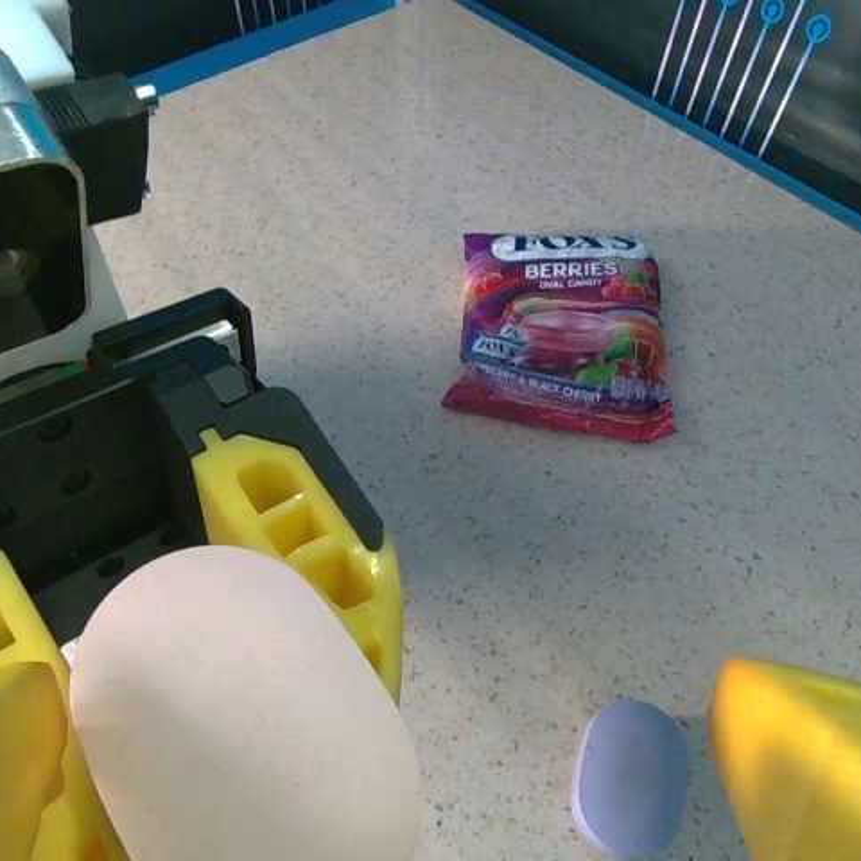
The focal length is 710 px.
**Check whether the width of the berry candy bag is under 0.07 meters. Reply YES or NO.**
NO

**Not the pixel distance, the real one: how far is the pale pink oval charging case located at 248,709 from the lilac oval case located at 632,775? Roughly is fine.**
0.23 meters

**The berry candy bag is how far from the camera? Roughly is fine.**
0.39 meters

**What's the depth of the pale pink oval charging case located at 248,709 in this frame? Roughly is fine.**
0.10 meters

